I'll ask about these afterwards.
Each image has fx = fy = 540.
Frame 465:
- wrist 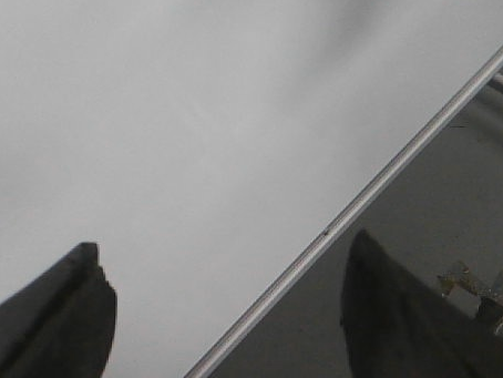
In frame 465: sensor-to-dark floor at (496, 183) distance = 1.196 metres
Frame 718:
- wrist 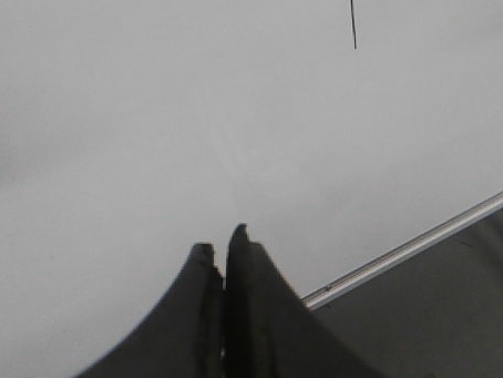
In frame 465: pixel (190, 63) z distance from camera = 0.352 metres
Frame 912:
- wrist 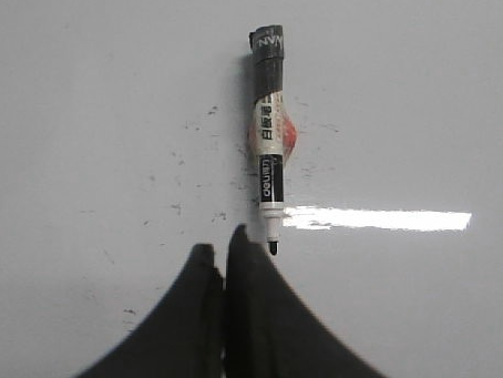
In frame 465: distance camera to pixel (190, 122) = 0.366 metres
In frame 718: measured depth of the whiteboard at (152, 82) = 0.354 metres
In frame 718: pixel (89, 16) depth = 0.321 metres
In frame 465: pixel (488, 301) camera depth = 1.101 metres
